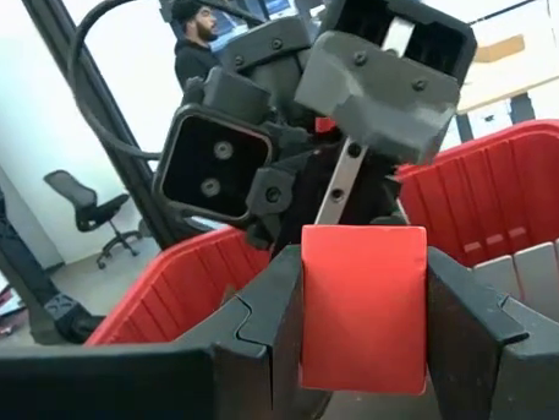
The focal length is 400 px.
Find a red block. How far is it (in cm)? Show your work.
Pixel: (362, 304)
Edge pixels: (363, 227), (363, 391)
Size in pixels = 391 − 227 = 164 px
Actual size ≈ 3.8 cm
Distance = focal length × actual size ÷ size in pixels = 400 × 3.8 ÷ 164 = 9.3 cm
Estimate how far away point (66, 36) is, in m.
0.50
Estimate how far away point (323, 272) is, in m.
0.09
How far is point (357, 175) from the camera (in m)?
0.18
